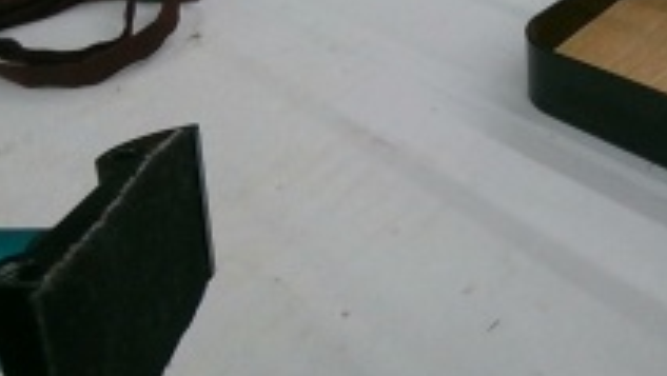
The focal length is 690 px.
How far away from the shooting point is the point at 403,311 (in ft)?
0.69

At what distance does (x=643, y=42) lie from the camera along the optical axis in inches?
10.70

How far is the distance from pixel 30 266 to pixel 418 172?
0.19 meters

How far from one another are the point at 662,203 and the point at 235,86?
0.19 meters

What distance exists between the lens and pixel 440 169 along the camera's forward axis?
25.1cm

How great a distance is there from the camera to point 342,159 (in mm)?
264

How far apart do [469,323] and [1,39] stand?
27.4cm

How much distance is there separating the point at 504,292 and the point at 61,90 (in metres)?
0.23

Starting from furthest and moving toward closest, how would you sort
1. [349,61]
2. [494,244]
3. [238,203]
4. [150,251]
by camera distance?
1. [349,61]
2. [238,203]
3. [494,244]
4. [150,251]

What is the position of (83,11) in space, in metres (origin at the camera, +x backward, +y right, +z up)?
(-0.392, -0.137, 0.099)

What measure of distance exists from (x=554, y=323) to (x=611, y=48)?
5.28 inches

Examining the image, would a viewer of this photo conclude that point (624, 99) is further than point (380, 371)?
Yes

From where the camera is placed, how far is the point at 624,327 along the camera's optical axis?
190 mm

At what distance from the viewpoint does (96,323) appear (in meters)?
0.07

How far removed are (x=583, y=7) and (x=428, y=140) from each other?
9.3 centimetres

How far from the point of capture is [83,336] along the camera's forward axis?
0.229ft

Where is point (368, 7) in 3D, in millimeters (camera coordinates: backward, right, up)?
(-347, 18, 92)

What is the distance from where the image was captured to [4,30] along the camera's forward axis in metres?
0.39

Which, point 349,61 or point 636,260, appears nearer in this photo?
point 636,260

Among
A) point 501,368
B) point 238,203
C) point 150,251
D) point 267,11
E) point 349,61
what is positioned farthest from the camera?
point 267,11

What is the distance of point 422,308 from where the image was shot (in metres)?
0.21

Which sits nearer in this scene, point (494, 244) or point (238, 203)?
point (494, 244)

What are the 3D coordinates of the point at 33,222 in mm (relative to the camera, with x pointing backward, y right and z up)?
(-267, -108, -12)
